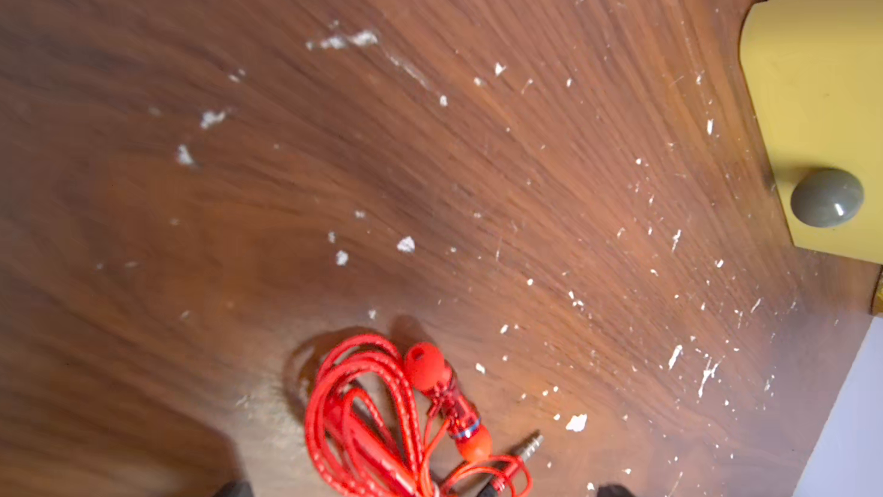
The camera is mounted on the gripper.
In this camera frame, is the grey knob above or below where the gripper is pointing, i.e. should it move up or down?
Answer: up
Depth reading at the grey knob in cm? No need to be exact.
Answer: 21 centimeters
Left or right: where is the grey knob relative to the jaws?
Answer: right
